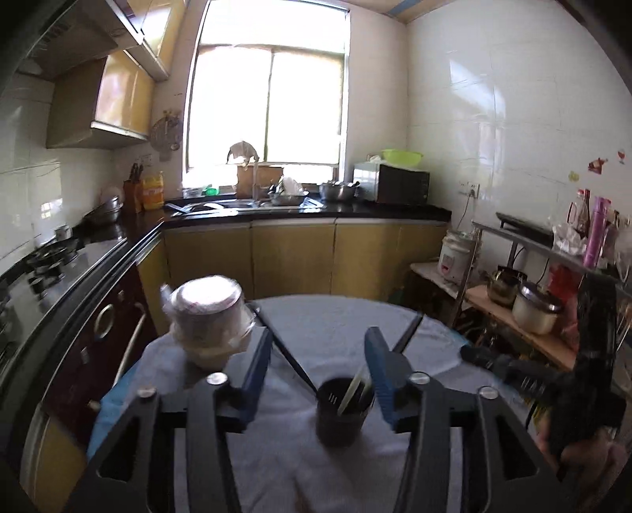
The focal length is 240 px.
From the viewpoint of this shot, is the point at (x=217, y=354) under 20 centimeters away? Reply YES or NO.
NO
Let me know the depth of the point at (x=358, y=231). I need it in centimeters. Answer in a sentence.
The z-distance from the camera to the point at (x=358, y=231) is 128.6 centimeters.
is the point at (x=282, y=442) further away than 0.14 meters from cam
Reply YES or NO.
YES
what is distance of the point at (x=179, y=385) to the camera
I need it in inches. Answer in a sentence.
Seen from the camera, the point at (x=179, y=385) lies at a depth of 15.4 inches.
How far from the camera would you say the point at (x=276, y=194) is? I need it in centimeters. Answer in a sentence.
Measured from the camera, the point at (x=276, y=194) is 134.6 centimeters away.
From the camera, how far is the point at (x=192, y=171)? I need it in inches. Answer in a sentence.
Measured from the camera, the point at (x=192, y=171) is 56.1 inches away.
